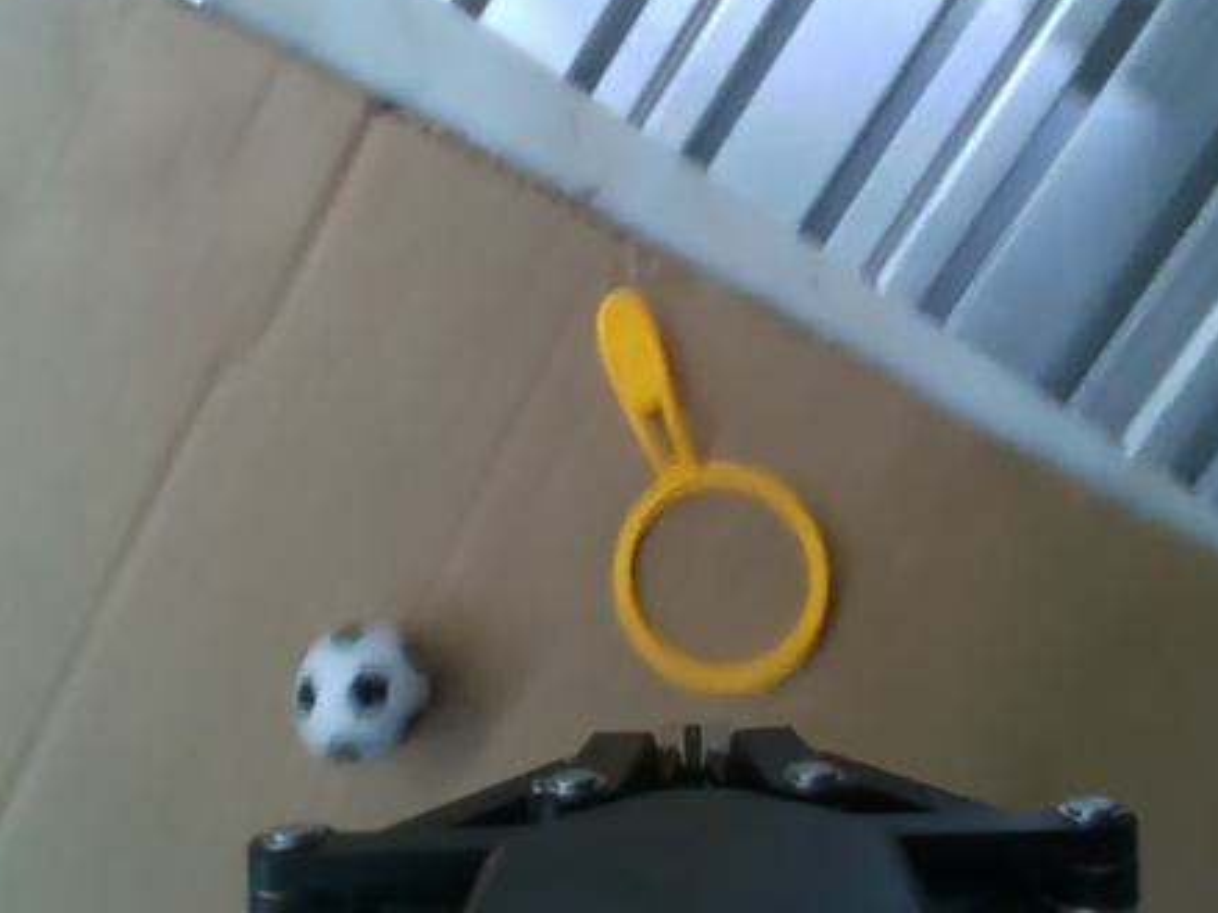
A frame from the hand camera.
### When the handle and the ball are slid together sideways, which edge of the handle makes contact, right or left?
left

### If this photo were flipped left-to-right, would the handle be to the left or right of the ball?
left

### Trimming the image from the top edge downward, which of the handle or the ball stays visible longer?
the ball

